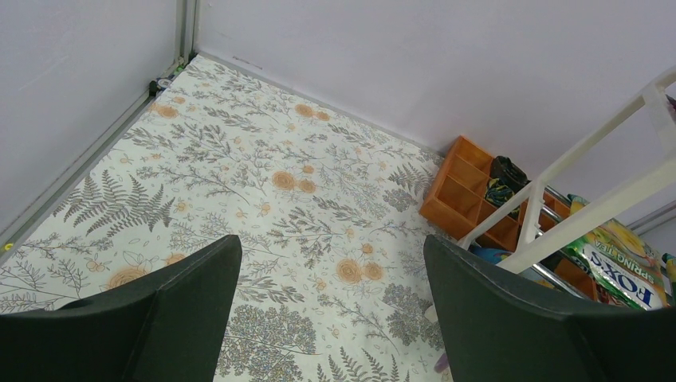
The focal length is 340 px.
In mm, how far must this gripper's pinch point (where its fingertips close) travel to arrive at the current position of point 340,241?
385

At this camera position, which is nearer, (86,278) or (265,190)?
(86,278)

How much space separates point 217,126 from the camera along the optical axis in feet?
1.91

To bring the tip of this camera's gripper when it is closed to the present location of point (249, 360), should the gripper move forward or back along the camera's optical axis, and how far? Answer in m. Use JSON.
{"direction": "forward", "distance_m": 0.232}

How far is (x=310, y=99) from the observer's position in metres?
0.73

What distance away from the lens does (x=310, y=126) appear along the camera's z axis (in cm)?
67.8

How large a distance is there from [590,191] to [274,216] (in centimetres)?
80.3

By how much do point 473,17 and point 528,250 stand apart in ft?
1.45

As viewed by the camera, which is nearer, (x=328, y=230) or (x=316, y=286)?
(x=316, y=286)

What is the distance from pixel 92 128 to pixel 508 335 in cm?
59.6

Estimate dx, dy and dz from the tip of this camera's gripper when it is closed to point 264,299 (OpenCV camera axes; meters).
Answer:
(-0.093, 0.114, 0.282)

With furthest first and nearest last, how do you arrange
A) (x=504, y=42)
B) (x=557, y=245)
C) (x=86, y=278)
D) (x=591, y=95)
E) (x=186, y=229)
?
(x=591, y=95) → (x=504, y=42) → (x=186, y=229) → (x=86, y=278) → (x=557, y=245)

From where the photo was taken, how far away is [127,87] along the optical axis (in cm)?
55.3

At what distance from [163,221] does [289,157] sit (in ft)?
0.78

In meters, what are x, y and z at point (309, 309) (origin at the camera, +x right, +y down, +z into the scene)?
(-0.039, 0.150, 0.444)

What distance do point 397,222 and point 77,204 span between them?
0.46 meters

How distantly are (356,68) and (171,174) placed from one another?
0.41 m

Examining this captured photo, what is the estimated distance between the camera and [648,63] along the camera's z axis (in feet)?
2.02

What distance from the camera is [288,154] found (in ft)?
1.98

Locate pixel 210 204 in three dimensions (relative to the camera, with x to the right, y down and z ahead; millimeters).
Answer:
(-184, 14, 484)

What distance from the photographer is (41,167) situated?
0.42 meters

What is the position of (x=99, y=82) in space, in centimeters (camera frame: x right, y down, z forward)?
(-33.8, -15.8, 47.6)

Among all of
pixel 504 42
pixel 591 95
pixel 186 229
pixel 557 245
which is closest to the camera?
pixel 557 245

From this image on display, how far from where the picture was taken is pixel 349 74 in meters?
0.71

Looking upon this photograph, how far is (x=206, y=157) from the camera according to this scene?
0.53 m

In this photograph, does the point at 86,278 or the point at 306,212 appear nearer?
the point at 86,278

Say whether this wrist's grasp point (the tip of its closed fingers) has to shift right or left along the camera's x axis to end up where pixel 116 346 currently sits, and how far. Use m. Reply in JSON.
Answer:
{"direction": "left", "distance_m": 0.040}
